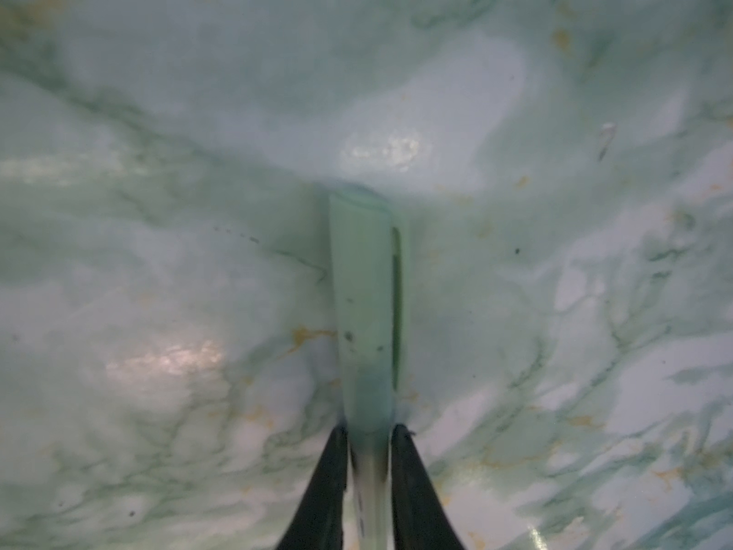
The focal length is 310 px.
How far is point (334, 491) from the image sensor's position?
0.224ft

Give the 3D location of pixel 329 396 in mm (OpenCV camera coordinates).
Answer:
(-11, 33, 91)

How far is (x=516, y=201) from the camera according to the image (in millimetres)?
77

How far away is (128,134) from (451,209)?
0.225 ft

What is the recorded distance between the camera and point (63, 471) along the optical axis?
83mm

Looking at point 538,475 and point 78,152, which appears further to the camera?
point 538,475

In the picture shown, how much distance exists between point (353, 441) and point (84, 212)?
84mm

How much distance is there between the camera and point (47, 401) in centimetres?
7.5

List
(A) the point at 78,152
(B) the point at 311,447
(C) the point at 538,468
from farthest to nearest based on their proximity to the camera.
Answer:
(C) the point at 538,468
(B) the point at 311,447
(A) the point at 78,152

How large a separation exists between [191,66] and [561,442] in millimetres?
162

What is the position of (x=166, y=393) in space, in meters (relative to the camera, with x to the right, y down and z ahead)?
(-0.052, 0.028, 0.080)

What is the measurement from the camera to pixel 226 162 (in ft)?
0.20

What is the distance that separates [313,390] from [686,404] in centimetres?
15.7

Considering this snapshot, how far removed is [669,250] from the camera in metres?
0.09

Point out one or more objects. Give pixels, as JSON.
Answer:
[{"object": "pale green pen cap", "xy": [366, 294]}]

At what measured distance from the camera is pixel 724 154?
84 mm

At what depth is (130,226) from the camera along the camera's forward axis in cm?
6.3
